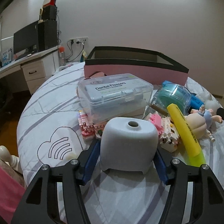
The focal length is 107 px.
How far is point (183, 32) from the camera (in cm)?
107.6
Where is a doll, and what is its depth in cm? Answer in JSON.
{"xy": [199, 122], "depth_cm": 11.9}
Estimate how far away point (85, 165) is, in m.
0.071
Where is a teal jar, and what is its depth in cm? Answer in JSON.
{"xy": [173, 96], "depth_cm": 16.0}
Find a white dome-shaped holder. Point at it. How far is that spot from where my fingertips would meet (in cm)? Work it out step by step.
Where the fingertips would meet: pixel (123, 141), depth ≈ 13.1 cm
White dome-shaped holder: pixel (129, 143), depth ≈ 8.2 cm
Ahead = object depth - fingertip depth = 8.2 - 13.1 = -4.9 cm
Right of the fingertips ≈ 0.5 cm
Down from the fingertips ≈ -1.1 cm
Straight-line distance = sqrt(ahead^2 + right^2 + down^2) = sqrt((-4.9)^2 + 0.5^2 + (-1.1)^2) = 5.0 cm
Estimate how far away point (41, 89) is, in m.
0.199
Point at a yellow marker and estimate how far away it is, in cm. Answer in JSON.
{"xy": [185, 134], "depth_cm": 10.9}
